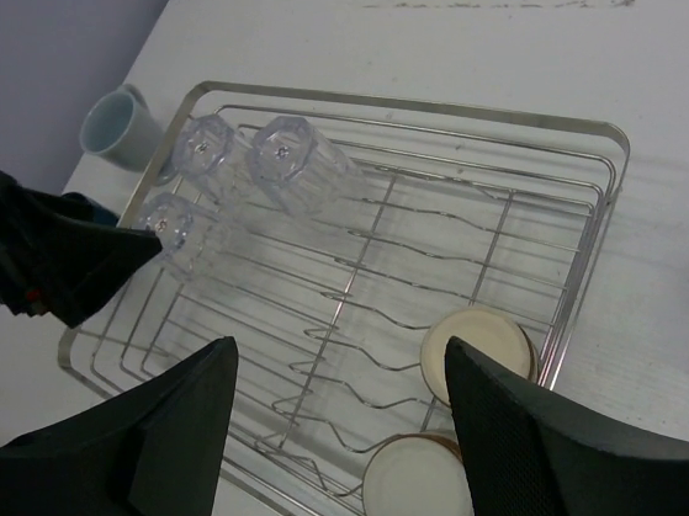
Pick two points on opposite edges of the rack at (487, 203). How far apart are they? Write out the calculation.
Actual size ~ 37.4 cm
Edge pixels: (244, 488), (437, 102)
Size in the image = sqrt((437 - 244)**2 + (488 - 102)**2) = 432 px
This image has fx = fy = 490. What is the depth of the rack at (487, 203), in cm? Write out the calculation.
Depth = focal length * actual size / size in the image = 490 * 37.4 / 432 = 42.4 cm
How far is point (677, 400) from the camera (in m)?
0.33
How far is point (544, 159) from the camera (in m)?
0.42
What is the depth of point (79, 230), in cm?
29.7
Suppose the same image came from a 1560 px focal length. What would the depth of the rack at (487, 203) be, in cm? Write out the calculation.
Depth = focal length * actual size / size in the image = 1560 * 37.4 / 432 = 135.1 cm
